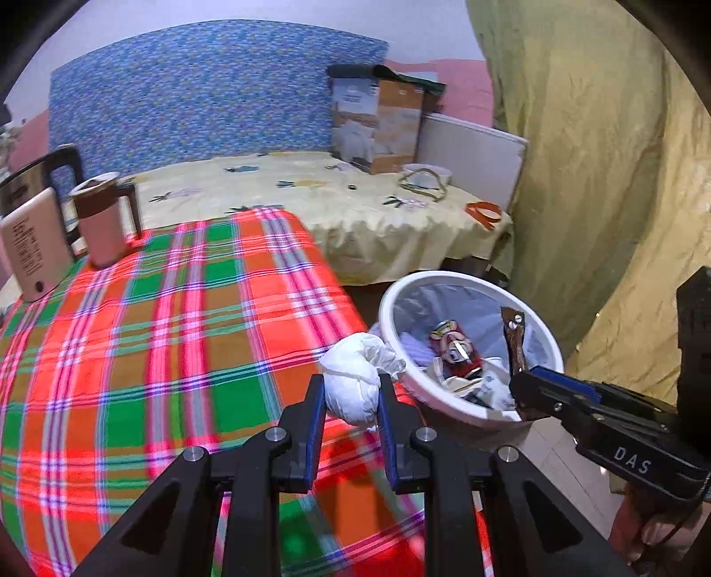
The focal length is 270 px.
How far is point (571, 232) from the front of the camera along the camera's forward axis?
685mm

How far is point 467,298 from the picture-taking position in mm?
388

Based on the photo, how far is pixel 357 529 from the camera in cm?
13.2

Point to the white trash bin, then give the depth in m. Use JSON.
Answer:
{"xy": [470, 346], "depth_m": 0.352}

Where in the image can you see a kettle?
(31, 177)

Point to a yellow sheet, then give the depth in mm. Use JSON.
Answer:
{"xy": [310, 199], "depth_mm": 759}

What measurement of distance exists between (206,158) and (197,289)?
126.1cm

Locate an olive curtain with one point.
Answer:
[599, 155]

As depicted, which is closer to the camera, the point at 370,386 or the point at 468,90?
the point at 370,386

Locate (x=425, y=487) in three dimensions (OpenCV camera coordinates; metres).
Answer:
(0.020, 0.048, 0.062)

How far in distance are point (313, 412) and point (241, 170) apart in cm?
123.3

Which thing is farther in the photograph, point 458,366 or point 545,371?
point 458,366

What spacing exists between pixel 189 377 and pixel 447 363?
31.4 cm

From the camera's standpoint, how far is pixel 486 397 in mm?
259

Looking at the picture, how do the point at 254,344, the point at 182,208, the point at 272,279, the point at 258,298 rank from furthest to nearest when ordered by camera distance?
the point at 182,208 > the point at 272,279 > the point at 258,298 > the point at 254,344

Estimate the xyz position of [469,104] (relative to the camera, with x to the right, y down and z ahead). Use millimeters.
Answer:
(573, -1017, 962)

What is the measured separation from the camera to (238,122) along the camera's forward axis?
106.6cm

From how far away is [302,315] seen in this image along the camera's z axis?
27.6 centimetres

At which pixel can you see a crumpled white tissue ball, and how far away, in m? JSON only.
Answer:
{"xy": [355, 377], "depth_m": 0.116}

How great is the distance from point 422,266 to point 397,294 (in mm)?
571

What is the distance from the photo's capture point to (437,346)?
1.221 feet

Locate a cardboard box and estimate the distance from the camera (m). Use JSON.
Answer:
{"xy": [378, 124], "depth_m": 1.039}

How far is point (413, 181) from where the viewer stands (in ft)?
3.635
